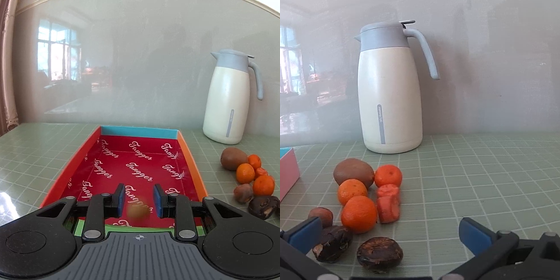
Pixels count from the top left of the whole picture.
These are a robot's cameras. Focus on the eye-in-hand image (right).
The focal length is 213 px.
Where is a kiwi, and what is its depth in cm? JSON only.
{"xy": [353, 174], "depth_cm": 28.5}
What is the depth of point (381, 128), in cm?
39.5
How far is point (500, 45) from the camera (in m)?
0.411
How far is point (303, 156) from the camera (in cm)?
46.4
